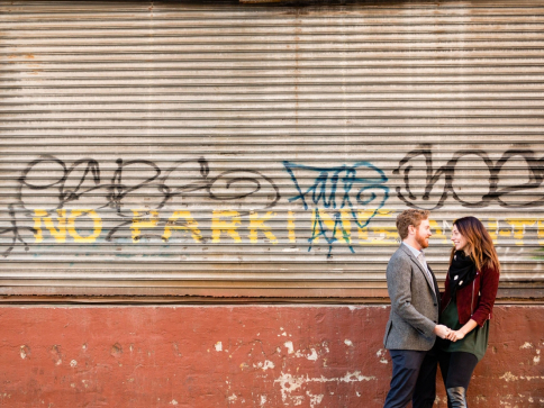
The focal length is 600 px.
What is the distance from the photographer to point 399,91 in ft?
18.1

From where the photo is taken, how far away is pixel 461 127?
18.1 ft

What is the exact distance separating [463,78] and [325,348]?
2.72m

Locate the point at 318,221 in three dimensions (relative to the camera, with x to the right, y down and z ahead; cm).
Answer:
(41, 16, 538)

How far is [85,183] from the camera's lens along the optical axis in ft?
17.6

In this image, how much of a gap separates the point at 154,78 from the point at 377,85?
6.63 ft

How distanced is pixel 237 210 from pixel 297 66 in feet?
4.67

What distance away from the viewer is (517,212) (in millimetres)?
5436

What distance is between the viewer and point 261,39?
219 inches

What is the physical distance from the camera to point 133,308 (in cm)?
498

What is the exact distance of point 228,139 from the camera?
5.45 meters

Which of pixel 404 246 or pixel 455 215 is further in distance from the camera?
pixel 455 215

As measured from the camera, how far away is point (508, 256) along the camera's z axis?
539 cm

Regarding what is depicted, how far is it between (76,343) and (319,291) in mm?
2108

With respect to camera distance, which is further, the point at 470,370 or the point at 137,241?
the point at 137,241

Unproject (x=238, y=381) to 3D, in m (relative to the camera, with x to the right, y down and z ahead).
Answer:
(-0.27, 1.46, 4.91)

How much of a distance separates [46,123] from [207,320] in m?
2.33

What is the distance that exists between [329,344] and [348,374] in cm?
29

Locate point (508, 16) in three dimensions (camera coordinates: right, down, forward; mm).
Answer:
(2136, -1696, 5621)

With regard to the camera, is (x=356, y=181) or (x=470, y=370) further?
(x=356, y=181)

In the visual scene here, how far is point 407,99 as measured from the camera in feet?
18.1
